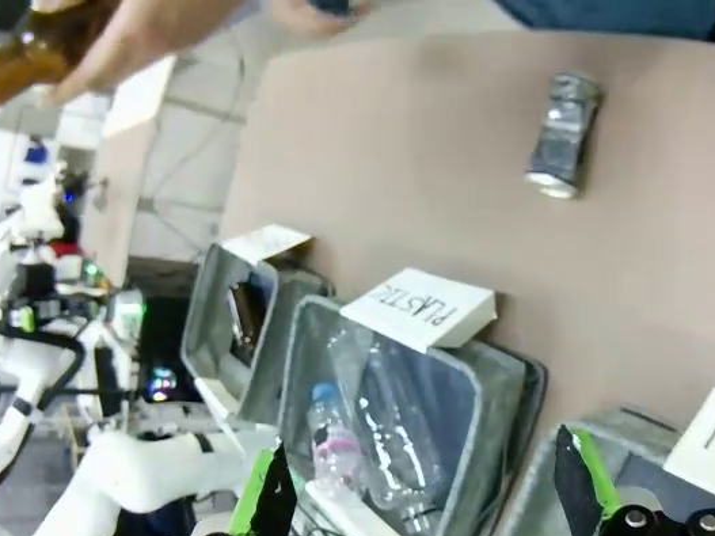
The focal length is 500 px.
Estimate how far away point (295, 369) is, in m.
0.595
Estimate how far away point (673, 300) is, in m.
0.373
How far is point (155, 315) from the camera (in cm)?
173.9
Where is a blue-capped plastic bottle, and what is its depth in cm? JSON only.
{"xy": [338, 460], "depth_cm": 52.7}
